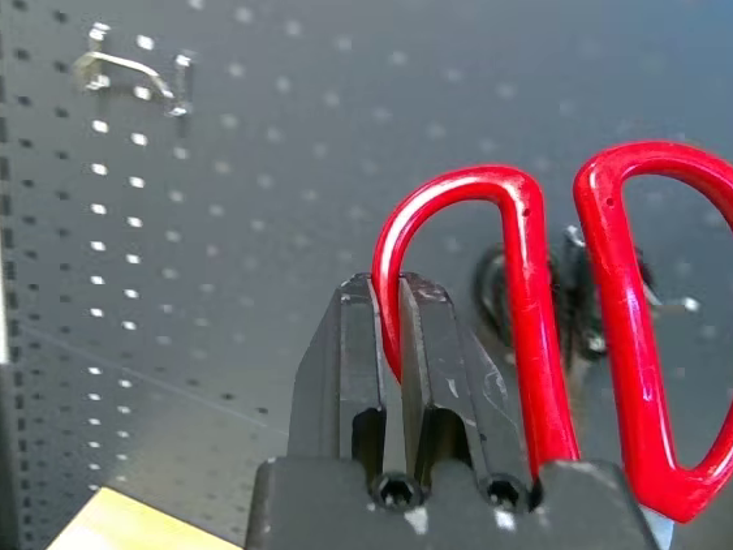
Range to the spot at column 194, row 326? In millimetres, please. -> 304 millimetres or so.
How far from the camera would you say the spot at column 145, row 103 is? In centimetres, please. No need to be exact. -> The camera is 25 centimetres from the spot at column 145, row 103.
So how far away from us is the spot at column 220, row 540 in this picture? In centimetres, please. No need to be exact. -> Estimated at 38 centimetres.
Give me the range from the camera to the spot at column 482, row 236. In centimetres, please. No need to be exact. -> It's 24 centimetres away.
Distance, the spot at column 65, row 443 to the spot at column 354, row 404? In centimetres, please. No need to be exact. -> The distance is about 39 centimetres.
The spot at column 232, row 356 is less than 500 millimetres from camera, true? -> Yes.
